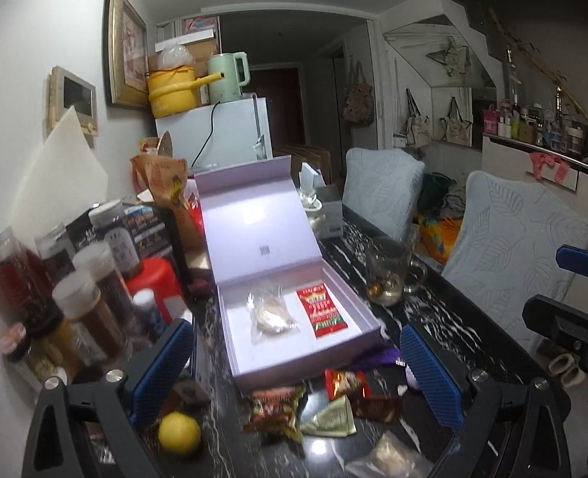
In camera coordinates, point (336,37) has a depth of 2.136 metres.
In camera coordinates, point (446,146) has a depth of 2.041 metres.
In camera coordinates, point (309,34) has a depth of 2.053 metres.
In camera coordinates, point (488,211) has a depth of 0.584 metres.
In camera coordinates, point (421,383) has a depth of 0.080 metres.
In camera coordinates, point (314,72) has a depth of 3.175 metres.
